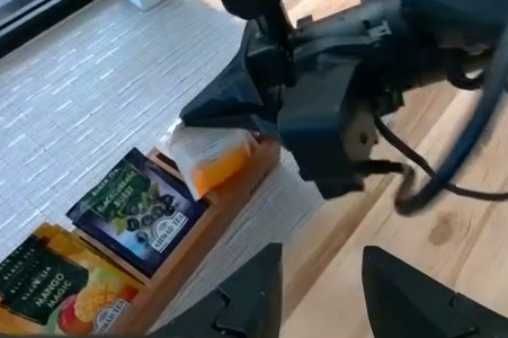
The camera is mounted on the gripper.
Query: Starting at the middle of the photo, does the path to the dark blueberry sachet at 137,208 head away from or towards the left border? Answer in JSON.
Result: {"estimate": "towards"}
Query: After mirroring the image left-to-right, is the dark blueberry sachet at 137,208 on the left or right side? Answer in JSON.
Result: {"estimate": "right"}
